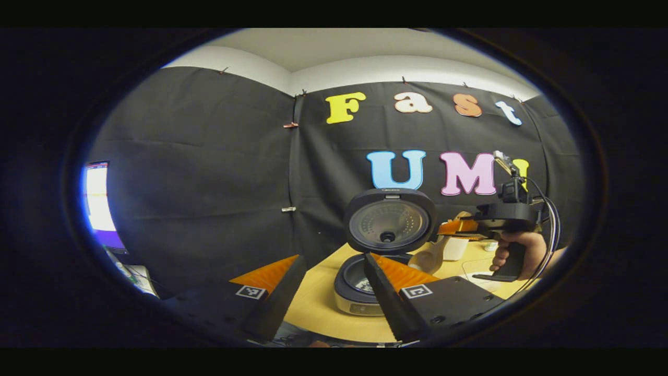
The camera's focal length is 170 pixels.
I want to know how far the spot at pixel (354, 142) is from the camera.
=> Roughly 995 millimeters
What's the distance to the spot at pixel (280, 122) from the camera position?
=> Roughly 1056 millimeters
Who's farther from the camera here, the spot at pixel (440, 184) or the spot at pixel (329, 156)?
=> The spot at pixel (329, 156)
